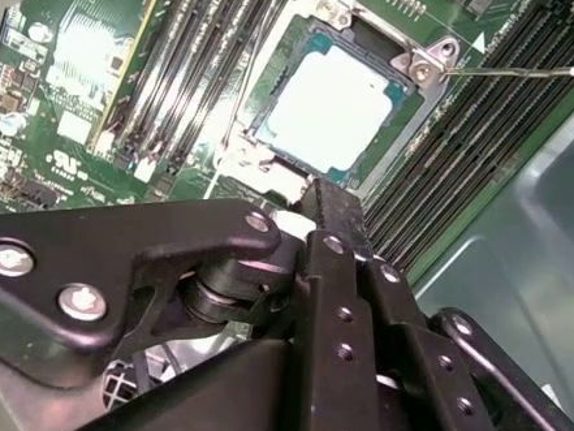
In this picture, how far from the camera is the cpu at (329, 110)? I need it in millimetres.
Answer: In camera coordinates, the cpu at (329, 110) has a depth of 222 millimetres.
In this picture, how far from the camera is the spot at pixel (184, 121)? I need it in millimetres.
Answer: In camera coordinates, the spot at pixel (184, 121) has a depth of 233 millimetres.
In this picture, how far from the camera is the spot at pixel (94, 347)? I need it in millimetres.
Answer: In camera coordinates, the spot at pixel (94, 347) has a depth of 68 millimetres.
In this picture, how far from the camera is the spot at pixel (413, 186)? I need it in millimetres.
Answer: In camera coordinates, the spot at pixel (413, 186) has a depth of 245 millimetres.
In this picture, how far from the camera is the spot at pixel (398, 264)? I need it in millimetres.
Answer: In camera coordinates, the spot at pixel (398, 264) has a depth of 264 millimetres.
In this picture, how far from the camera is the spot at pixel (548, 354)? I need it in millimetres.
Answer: In camera coordinates, the spot at pixel (548, 354) has a depth of 175 millimetres.
